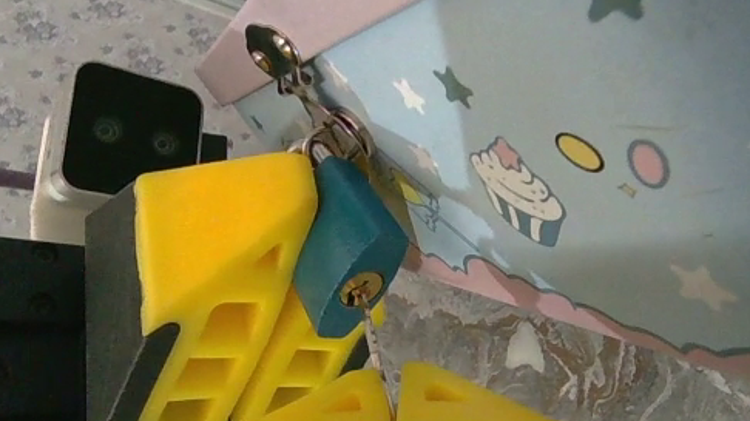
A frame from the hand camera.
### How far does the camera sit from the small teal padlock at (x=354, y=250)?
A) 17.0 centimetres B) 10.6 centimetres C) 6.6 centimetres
B

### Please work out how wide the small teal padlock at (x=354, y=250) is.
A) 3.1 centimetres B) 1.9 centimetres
B

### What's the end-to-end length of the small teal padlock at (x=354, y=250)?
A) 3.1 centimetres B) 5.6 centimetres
A

